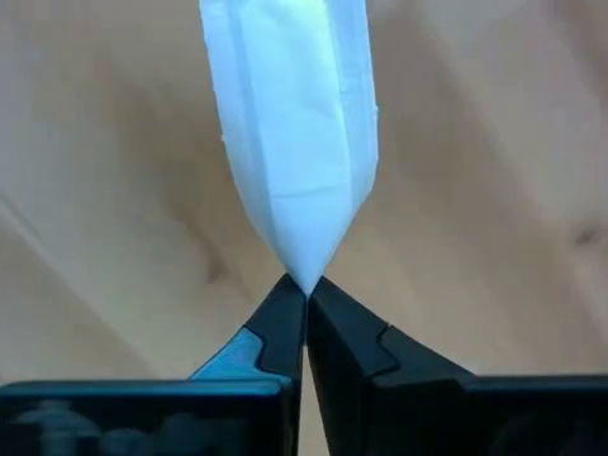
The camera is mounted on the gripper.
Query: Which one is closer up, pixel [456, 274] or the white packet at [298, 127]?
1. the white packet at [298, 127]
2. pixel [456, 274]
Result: 1
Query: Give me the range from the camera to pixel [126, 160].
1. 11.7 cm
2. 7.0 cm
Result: 1
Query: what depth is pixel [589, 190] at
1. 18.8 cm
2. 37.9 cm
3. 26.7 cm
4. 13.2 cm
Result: 4
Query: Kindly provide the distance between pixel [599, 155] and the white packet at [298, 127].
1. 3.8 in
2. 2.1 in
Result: 1
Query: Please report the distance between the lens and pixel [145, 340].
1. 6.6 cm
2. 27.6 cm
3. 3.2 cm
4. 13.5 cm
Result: 4
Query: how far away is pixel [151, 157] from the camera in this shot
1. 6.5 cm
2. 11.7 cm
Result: 2
